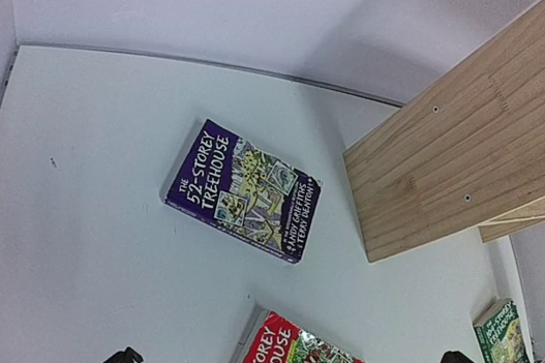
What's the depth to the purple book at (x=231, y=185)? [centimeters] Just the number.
45.9
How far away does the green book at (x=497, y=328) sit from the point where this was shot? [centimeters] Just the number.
63.5
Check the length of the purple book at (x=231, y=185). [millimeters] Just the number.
194
